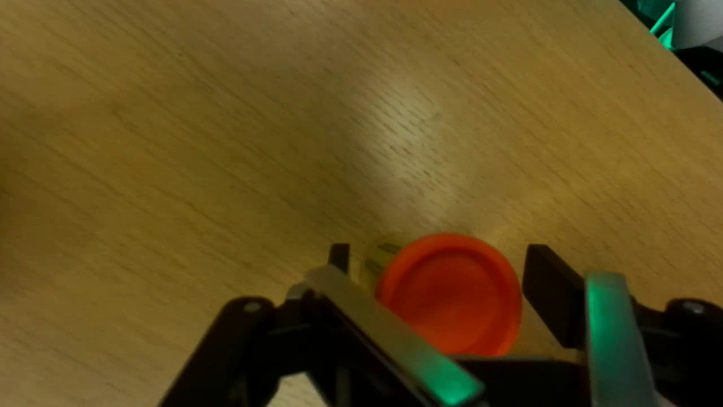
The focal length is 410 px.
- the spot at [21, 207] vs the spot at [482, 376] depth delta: 7.0 centimeters
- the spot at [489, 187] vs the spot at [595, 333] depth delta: 9.8 centimeters
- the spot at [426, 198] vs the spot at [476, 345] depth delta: 6.0 centimeters
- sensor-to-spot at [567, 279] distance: 13.5 centimeters
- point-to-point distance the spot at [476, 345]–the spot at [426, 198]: 7.6 centimeters
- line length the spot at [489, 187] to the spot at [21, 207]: 19.1 centimeters
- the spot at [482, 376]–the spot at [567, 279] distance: 6.7 centimeters
